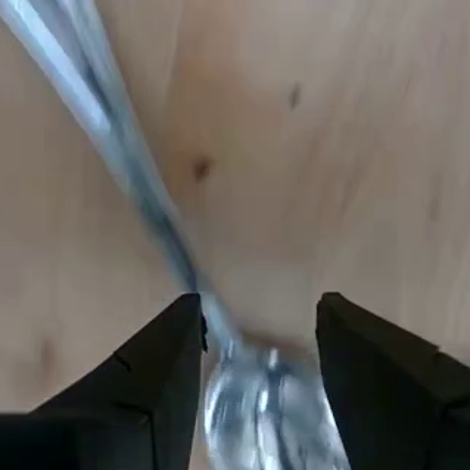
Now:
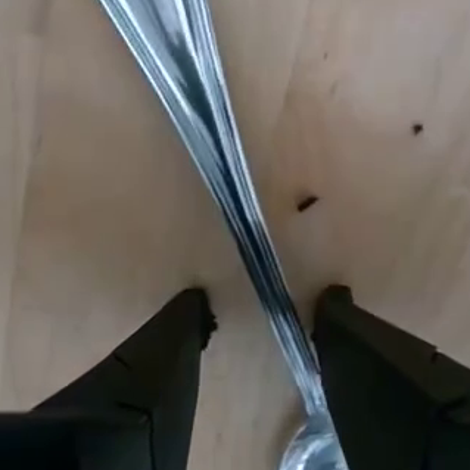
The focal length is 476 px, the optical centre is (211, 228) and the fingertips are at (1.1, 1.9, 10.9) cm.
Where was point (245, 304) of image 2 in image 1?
[158, 268]
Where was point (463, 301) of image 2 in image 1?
[350, 249]
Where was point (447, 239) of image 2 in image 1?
[331, 196]
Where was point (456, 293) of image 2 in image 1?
[342, 243]
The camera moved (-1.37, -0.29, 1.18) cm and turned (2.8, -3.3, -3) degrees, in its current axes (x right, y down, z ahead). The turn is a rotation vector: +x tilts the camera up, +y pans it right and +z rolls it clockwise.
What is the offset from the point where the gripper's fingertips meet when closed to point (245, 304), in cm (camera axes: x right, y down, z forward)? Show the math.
Match in image 1: (158, 268)
Lens distortion: small
Corrected for the turn = (158, 268) rotated by (-2.8, 3.3, 3) degrees = (183, 289)
Disparity in x = 183 − 245 = -62 px
Pixels from centre = 183 − 211 = -28 px
Depth = (focal length × move right − pixels from centre × move ahead) / disparity = (476 × (-1.37) − (-28) × 1.18) / (-62) = (-652.12 − (-33.04)) / (-62) = -619.08 / (-62) = 10.0 cm
Right of the camera = (x − centre x) × depth / focal length = (245 − 211) × 10.0 / 476 = 0.7 cm
Down from the camera = (y − centre y) × depth / focal length = (304 − 228) × 10.0 / 476 = 1.6 cm
From the fingertips = (right, down, depth) − fingertips = (0.7, 1.6, 10.0) − (1.1, 1.9, 10.9) = (-0.4, -0.3, -0.9) cm
Between the fingers? yes
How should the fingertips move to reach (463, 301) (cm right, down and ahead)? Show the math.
Match in image 1: (350, 249)
Lens distortion: small
Corrected for the turn = (350, 249) rotated by (-2.8, 3.3, 3) degrees = (379, 281)
Disparity in x = 379 − 463 = -84 px
Pixels from centre = 379 − 211 = 168 px
Depth = (focal length × move right − pixels from centre × move ahead) / disparity = (476 × (-1.37) − 168 × 1.18) / (-84) = (-652.12 − 198.24) / (-84) = -850.36 / (-84) = 10.1 cm
Right of the camera = (x − centre x) × depth / focal length = (463 − 211) × 10.1 / 476 = 5.3 cm
Down from the camera = (y − centre y) × depth / focal length = (301 − 228) × 10.1 / 476 = 1.5 cm
From the fingertips = (right, down, depth) − fingertips = (5.3, 1.5, 10.1) − (1.1, 1.9, 10.9) = (4.2, -0.4, -0.8) cm
Between the fingers? maybe
